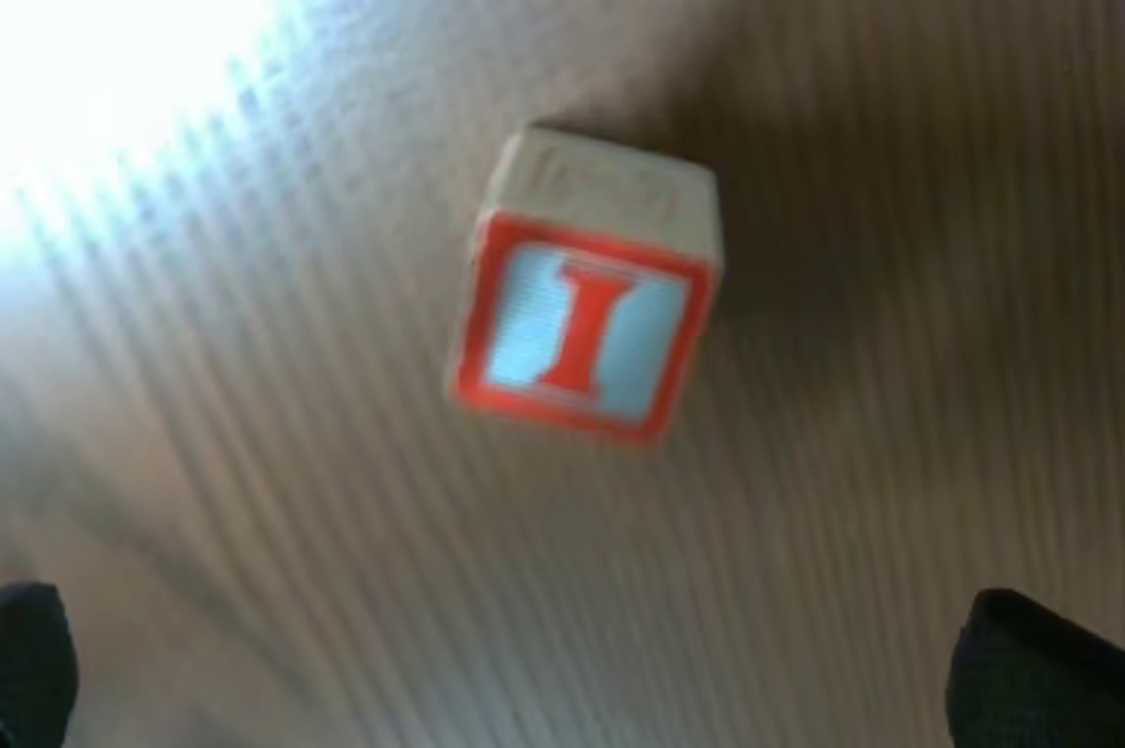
How wide must the gripper open to fit around the cube located at 596,266?
(1) 0.050m
(2) 0.030m
(2)

the depth at the cube located at 596,266?
(1) 0.118m
(2) 0.421m
(3) 0.223m
(1)

